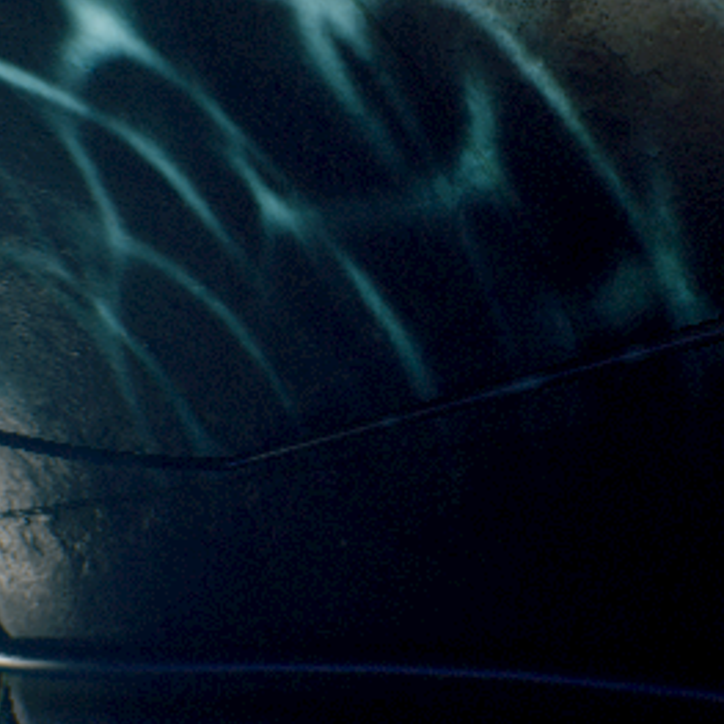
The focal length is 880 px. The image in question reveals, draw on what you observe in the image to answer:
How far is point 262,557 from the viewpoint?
10.1 feet

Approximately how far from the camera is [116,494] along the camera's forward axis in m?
3.44

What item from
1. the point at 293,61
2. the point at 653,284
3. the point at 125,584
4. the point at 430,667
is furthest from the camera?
the point at 125,584

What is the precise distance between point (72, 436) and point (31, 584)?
0.90 meters

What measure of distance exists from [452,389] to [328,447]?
55cm

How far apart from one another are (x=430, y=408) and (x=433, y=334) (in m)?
0.22

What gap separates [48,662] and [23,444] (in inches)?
49.7

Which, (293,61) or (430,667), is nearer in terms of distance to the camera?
(293,61)

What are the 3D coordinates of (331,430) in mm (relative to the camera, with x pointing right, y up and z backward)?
(-67, -196, -2550)

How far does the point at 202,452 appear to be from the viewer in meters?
3.13

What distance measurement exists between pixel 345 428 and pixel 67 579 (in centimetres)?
181

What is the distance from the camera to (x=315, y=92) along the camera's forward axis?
2.08 m

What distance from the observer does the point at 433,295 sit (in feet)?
7.38

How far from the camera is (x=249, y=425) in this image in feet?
9.61

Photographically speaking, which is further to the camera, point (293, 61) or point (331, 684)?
point (331, 684)

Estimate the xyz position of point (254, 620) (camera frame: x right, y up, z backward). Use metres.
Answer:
(-0.34, -0.90, -3.15)

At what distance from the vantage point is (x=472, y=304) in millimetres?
2190

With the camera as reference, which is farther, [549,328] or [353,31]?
[549,328]

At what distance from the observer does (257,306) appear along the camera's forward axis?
8.70 feet

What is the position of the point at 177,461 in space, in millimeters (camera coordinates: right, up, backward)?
(-567, -321, -2991)

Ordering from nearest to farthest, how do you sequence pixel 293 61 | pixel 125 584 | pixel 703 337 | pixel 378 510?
pixel 703 337 → pixel 293 61 → pixel 378 510 → pixel 125 584

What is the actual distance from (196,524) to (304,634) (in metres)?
0.56

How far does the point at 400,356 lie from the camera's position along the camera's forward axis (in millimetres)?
2416
